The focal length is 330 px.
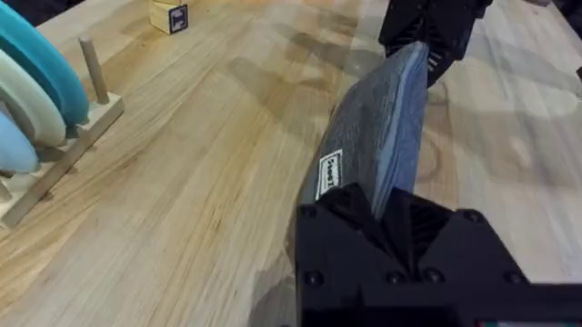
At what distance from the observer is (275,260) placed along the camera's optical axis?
23.0cm

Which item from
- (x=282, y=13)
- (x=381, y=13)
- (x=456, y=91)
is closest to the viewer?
(x=456, y=91)

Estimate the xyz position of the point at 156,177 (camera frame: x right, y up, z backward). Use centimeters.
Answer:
(-10.1, -0.8, -25.3)

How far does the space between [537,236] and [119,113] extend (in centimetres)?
38.3

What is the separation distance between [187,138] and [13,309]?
160 mm

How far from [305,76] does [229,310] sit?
269 millimetres

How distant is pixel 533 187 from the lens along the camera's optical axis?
0.339 meters

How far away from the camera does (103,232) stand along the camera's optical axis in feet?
0.715

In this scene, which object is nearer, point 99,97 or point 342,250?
point 342,250

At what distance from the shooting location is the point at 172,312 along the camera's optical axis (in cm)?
19.5

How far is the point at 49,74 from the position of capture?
0.630 ft

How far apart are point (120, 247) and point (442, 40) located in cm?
34.1

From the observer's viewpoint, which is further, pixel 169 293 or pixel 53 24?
pixel 53 24

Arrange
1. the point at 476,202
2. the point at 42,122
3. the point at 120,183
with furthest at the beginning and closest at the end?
the point at 476,202 > the point at 120,183 > the point at 42,122

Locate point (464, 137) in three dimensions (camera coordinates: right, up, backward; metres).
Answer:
(0.196, 0.033, -0.370)

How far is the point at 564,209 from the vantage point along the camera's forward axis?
12.89 inches

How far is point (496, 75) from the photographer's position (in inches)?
19.24

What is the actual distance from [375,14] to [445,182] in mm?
345

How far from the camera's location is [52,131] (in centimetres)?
20.3

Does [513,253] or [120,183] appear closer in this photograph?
[120,183]

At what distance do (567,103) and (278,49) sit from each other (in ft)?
1.392

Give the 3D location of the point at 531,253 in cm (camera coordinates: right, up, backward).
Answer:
(20.7, -7.4, -28.1)

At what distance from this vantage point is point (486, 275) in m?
0.103
